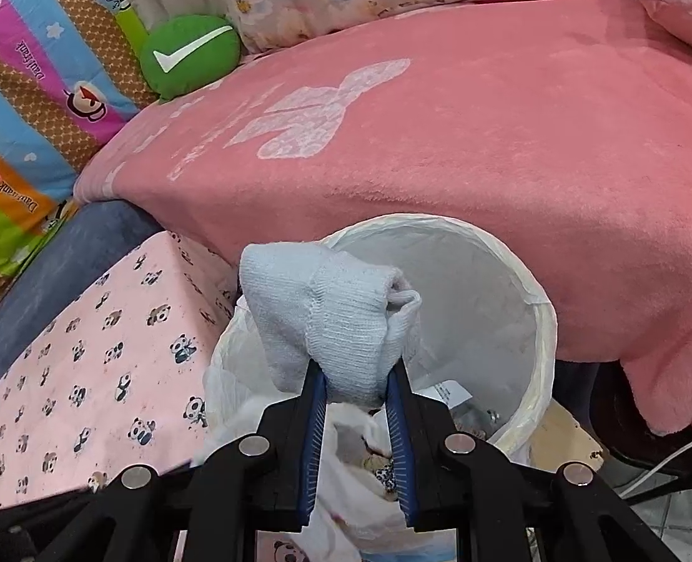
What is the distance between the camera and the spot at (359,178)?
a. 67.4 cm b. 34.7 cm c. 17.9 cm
b
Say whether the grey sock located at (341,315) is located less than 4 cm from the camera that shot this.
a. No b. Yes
a
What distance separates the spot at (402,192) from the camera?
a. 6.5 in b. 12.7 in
b
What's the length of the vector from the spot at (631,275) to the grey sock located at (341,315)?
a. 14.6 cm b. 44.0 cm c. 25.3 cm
c
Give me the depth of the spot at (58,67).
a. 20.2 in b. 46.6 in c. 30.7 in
c
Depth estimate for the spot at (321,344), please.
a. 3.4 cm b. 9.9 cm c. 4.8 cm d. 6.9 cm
b
